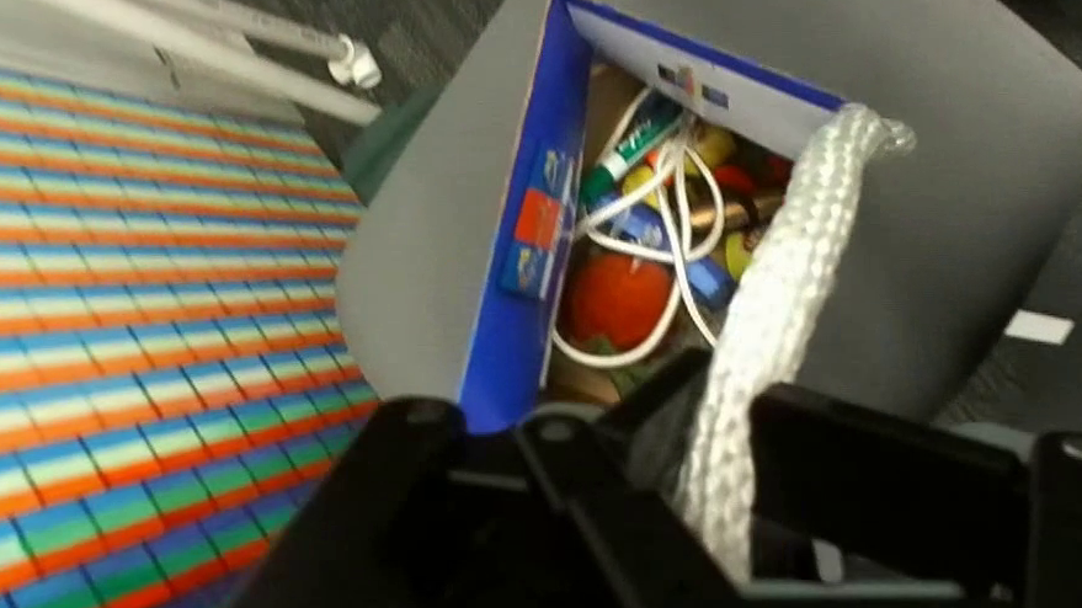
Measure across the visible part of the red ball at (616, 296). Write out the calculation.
Actual span ≈ 5.8 cm
Edge pixels: (605, 337), (627, 256)
Span in pixels = √((627 − 605)² + (337 − 256)²) = 84 px
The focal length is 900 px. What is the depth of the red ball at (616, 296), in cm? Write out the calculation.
Distance from the camera = focal length × actual span / span in pixels = 900 × 5.8 / 84 = 62.1 cm
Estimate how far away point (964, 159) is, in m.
0.591
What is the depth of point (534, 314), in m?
0.529
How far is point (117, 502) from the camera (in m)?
0.561
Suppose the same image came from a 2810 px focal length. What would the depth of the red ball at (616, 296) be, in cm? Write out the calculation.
Distance from the camera = focal length × actual span / span in pixels = 2810 × 5.8 / 84 = 194.0 cm
